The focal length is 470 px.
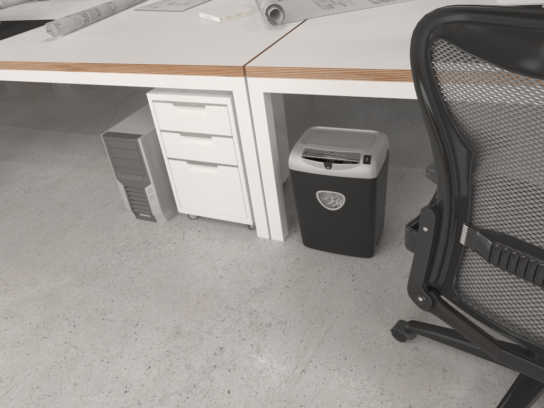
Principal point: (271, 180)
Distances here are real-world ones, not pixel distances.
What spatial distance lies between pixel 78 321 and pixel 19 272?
1.61 ft

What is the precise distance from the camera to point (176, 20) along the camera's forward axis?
244cm

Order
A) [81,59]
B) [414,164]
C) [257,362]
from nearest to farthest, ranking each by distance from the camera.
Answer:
[257,362] < [81,59] < [414,164]

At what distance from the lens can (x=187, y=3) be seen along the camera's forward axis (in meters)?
2.79

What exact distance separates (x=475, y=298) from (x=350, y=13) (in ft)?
4.97

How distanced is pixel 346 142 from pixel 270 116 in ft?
0.98

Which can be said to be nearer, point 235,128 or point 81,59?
point 235,128

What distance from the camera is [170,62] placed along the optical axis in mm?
1789

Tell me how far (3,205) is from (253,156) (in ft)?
5.21

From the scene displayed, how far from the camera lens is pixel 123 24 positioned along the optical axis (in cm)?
252

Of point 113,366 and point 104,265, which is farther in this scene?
point 104,265

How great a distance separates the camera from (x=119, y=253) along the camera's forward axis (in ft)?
6.83

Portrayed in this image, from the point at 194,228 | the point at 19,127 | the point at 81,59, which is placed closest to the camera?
the point at 81,59

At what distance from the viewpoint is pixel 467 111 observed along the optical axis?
2.83ft

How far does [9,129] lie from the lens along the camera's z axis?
3540 mm

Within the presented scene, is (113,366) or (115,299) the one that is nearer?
(113,366)

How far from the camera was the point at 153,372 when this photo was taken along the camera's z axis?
152cm

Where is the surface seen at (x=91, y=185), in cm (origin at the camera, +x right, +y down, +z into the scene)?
(-101, 3, 264)

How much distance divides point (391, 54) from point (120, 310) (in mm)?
1345

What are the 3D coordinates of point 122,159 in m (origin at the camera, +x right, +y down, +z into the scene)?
(-0.67, -0.09, 2.11)

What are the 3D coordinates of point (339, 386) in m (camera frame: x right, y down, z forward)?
(0.20, 0.61, 1.40)

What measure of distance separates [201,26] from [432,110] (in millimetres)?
1579

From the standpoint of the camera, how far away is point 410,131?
8.99 feet
